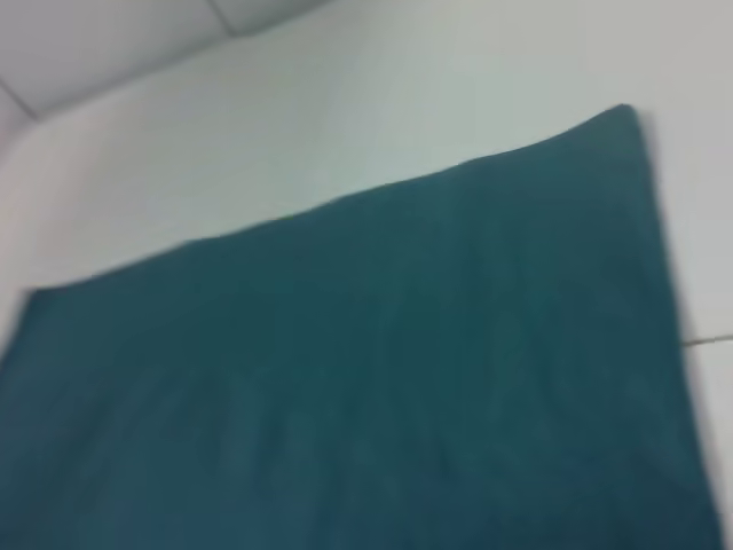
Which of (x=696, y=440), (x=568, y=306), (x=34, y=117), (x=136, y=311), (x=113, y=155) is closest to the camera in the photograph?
(x=696, y=440)

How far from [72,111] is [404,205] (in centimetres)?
74.4

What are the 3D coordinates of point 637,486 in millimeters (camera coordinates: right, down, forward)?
(105, 83, 278)

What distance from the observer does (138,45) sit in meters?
0.971

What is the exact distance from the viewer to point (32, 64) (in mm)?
998

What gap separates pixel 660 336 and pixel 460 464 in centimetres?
11.0

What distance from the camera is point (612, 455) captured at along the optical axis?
29.2cm

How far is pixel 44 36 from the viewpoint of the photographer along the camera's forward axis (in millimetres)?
964

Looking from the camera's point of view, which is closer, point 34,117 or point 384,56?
point 384,56

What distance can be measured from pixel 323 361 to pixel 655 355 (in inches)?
7.21

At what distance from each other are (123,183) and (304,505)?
20.45 inches

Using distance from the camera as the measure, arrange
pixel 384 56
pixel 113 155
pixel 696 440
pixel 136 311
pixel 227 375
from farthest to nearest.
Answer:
pixel 113 155 > pixel 384 56 > pixel 136 311 > pixel 227 375 > pixel 696 440

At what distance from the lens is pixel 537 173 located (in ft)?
1.462

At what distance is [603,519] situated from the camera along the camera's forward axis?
275 millimetres

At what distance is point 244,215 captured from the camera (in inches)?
22.89

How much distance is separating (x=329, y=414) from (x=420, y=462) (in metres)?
0.068

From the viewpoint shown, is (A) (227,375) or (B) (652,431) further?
(A) (227,375)

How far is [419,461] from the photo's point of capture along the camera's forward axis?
33.0cm

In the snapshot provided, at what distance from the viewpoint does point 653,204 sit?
38.3cm

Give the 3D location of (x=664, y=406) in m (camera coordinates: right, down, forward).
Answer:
(0.124, 0.055, 0.298)

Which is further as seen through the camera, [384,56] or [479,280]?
[384,56]

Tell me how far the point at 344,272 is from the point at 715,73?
26.5 cm

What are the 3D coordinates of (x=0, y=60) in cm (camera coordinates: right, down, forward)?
(-52.8, -30.7, 99.0)
